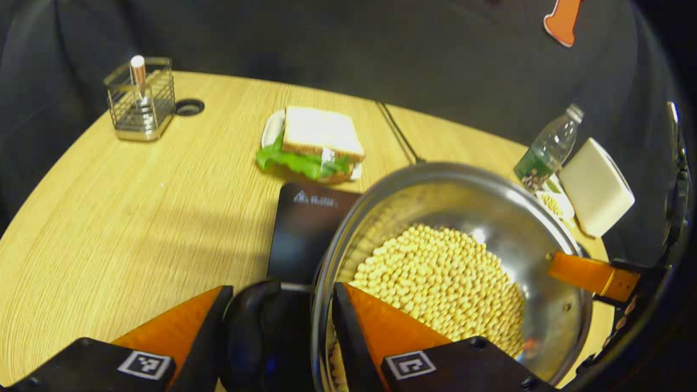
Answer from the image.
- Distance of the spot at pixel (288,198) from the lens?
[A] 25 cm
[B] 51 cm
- [A]
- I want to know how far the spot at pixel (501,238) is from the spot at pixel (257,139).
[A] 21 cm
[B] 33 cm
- [B]
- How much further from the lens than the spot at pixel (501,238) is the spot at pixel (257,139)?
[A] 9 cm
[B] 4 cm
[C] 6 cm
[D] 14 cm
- [D]
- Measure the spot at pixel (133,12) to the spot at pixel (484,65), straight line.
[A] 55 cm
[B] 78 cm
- [B]
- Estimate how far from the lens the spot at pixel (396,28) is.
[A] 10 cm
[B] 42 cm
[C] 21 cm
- [B]
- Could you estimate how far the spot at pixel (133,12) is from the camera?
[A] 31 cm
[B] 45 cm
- [A]
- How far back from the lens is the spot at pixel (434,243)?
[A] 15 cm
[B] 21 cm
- [B]
